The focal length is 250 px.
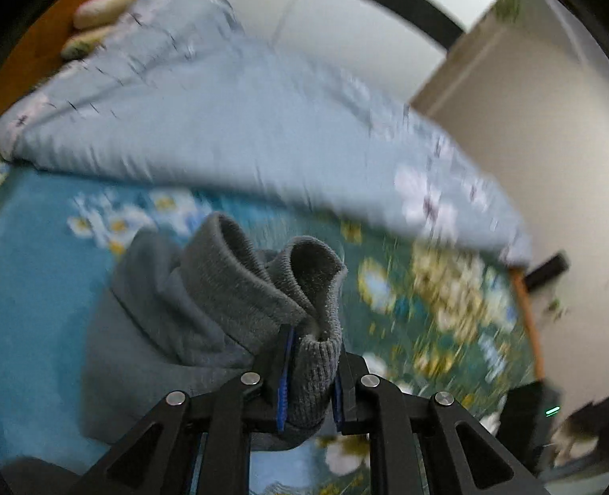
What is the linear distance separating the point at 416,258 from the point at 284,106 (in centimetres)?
46.9

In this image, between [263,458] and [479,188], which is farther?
[479,188]

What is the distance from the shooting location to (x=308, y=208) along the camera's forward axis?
38.2 cm

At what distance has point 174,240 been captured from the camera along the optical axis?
0.945 ft

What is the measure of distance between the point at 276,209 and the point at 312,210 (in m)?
0.058

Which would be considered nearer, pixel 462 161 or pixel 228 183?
pixel 228 183

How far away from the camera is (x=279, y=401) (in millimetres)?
65

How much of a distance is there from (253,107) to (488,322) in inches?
30.09

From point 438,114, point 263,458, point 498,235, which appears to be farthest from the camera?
point 438,114

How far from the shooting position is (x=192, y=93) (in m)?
0.425

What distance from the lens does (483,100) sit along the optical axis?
76.72 inches

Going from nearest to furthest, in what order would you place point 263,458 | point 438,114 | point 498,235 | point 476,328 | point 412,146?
point 263,458, point 476,328, point 498,235, point 412,146, point 438,114

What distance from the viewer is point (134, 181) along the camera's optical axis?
305 millimetres

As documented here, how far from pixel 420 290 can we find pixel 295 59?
3.648ft

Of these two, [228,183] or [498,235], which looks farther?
[498,235]

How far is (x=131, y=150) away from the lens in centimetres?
28.7

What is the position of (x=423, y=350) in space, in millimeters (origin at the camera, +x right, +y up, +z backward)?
(198, -167, -343)

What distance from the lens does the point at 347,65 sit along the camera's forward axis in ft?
4.305

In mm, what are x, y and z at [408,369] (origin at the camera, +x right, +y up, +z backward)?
(157, -180, -312)

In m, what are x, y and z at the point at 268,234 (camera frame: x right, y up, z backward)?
(-0.051, 0.019, -0.349)

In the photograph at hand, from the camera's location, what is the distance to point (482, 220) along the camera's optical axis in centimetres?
62.8

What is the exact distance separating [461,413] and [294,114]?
601 mm

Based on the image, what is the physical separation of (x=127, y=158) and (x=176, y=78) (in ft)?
1.115
